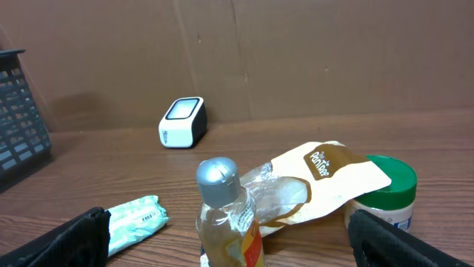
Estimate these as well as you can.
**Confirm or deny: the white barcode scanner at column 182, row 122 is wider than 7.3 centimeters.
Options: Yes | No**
Yes

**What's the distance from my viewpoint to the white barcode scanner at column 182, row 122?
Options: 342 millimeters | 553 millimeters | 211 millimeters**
553 millimeters

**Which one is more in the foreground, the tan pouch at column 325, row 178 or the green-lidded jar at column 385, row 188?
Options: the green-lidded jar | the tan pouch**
the green-lidded jar

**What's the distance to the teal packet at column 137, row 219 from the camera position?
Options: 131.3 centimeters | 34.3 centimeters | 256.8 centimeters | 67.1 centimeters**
34.3 centimeters

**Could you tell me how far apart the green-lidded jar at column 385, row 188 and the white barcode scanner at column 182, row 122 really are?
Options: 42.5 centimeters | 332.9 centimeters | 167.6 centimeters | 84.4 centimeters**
42.5 centimeters

